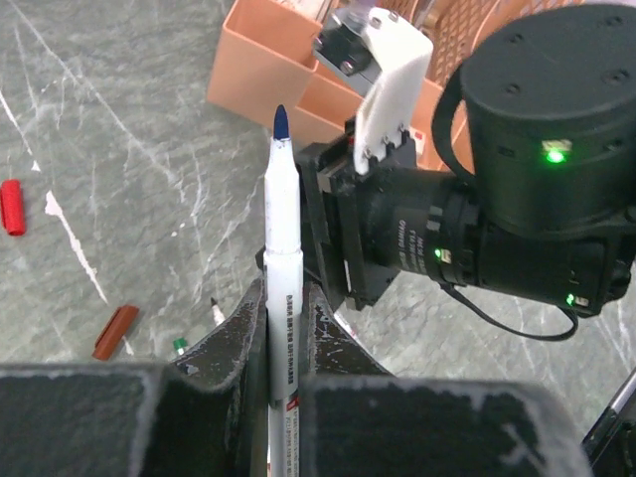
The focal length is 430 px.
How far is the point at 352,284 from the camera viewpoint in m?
0.238

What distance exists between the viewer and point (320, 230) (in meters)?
0.224

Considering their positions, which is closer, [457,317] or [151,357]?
[151,357]

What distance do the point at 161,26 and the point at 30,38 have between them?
0.396 ft

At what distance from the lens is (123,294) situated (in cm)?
31.8

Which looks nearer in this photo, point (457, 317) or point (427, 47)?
point (427, 47)

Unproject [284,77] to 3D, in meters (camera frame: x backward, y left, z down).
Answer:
(-0.377, 0.029, -0.142)

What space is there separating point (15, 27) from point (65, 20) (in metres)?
0.042

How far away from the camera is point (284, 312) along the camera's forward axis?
4.19 inches

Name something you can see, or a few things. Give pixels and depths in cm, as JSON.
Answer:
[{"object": "red cap", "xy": [10, 207], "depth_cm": 30.4}]

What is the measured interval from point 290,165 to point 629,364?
0.573m

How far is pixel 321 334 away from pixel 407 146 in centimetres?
17.3

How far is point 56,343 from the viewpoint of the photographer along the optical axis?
0.946ft

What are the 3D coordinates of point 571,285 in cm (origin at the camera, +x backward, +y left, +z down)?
(-17.8, -10.5, 2.0)

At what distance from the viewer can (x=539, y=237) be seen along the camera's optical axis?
15.8 centimetres

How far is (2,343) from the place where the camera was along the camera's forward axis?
27.6cm

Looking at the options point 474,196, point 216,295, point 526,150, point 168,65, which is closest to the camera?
point 526,150

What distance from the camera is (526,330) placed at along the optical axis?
0.459 metres
